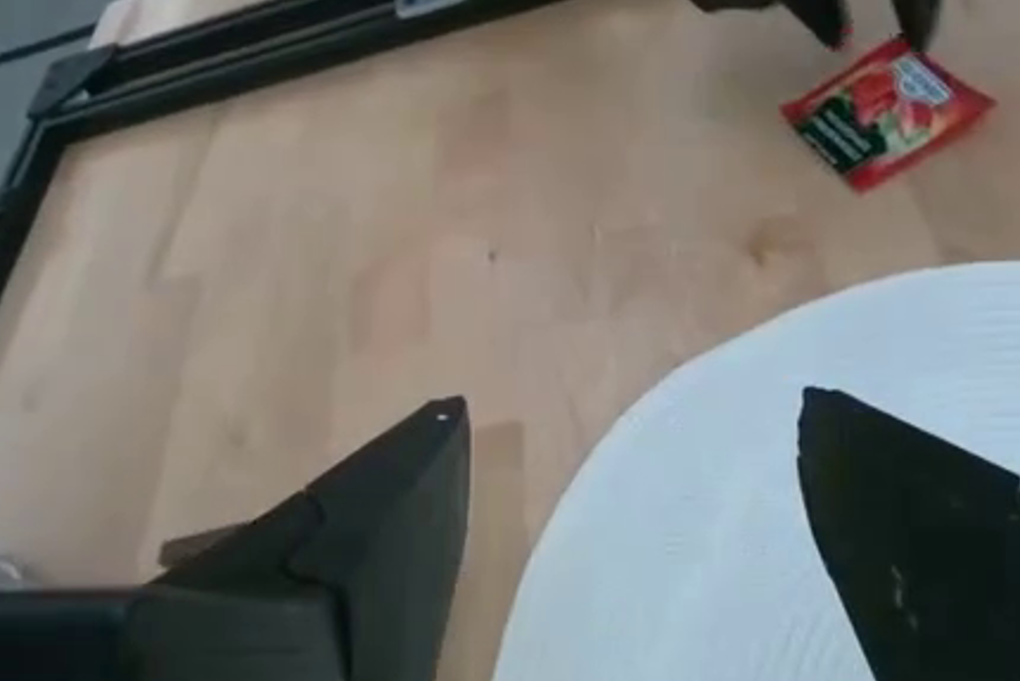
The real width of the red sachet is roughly seventy-four millimetres.
